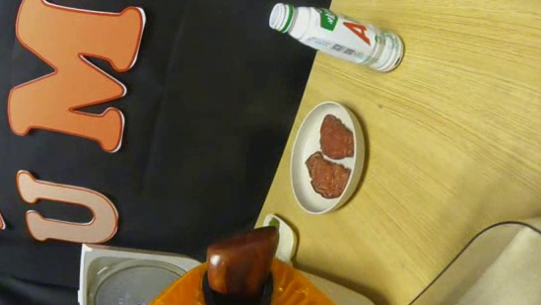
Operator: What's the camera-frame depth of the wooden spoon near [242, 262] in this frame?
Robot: About 108mm
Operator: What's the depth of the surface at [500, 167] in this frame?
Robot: About 257mm
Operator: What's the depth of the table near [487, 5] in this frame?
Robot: About 261mm
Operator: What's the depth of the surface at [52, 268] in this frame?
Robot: About 862mm
